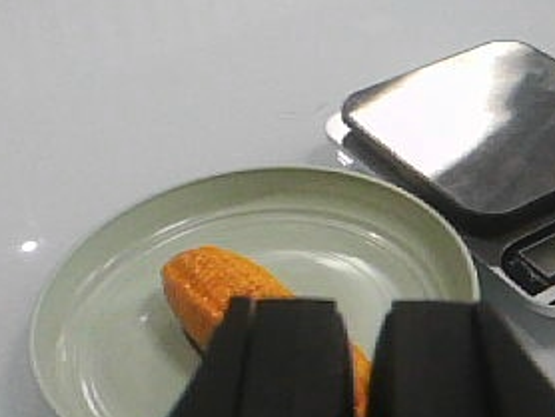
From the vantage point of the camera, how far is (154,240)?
504mm

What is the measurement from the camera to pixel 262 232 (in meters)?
0.511

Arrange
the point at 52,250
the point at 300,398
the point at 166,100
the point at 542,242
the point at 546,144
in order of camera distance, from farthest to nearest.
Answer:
the point at 166,100, the point at 52,250, the point at 546,144, the point at 542,242, the point at 300,398

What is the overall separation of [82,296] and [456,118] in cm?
21.5

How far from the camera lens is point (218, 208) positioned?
0.521 meters

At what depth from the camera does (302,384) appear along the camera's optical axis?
97 mm

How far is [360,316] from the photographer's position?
45.8cm

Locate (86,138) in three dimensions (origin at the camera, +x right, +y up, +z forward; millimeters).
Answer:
(-119, 44, 623)

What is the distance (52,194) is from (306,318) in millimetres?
486

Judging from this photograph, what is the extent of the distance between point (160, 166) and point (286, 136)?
0.256ft

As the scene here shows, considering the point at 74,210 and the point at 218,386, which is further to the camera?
the point at 74,210

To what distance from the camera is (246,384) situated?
3.84 inches

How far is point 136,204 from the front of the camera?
50.5 centimetres

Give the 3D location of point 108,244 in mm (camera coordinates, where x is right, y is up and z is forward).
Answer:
(-82, -17, 492)

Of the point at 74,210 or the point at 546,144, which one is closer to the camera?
the point at 546,144

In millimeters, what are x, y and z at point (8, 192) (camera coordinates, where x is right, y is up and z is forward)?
(-154, 10, 583)

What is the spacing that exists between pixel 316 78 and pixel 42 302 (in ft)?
0.893

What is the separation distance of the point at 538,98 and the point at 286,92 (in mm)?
178

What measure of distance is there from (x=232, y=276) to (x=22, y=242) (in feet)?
0.527

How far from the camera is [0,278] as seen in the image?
0.519 meters

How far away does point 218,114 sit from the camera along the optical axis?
0.630 m

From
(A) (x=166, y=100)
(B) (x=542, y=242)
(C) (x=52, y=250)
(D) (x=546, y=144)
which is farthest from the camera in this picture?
(A) (x=166, y=100)
